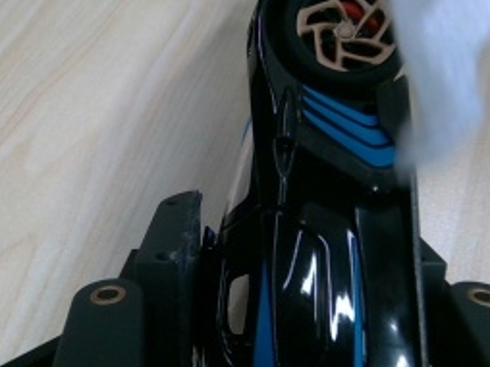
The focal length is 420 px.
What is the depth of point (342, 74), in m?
0.08
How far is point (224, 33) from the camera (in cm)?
17.2
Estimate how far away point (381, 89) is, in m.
0.08
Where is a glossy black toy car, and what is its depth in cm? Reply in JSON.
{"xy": [313, 352], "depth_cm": 6.6}
